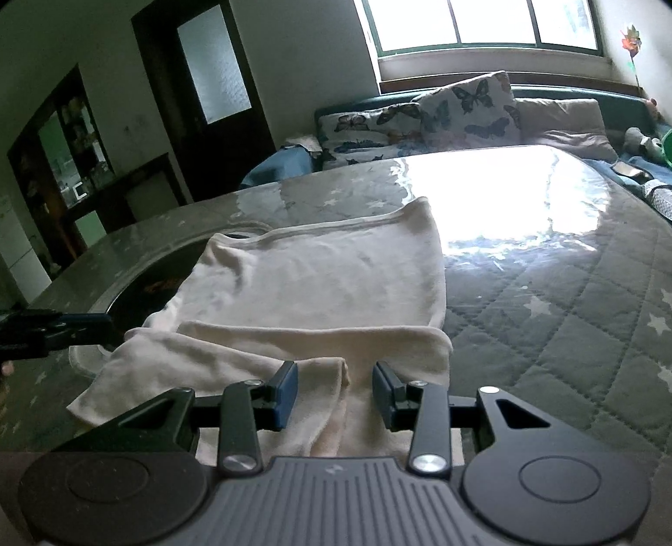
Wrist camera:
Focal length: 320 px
How far from pixel x=151, y=252 is pixel x=532, y=62 (mm)? A rough figure will do.
=> 2749 millimeters
is pixel x=168, y=356 more distant from the lens than pixel x=102, y=296
=> No
Quick one: depth of pixel x=276, y=172 (mm)? A rough figure will do.
=> 1336 millimeters
Give me the range from the camera to pixel x=85, y=421. Answer in mm. A rough figure will do.
=> 169 millimeters
Is pixel x=532, y=62 or pixel x=198, y=212 the nearer one?
=> Pixel x=198, y=212
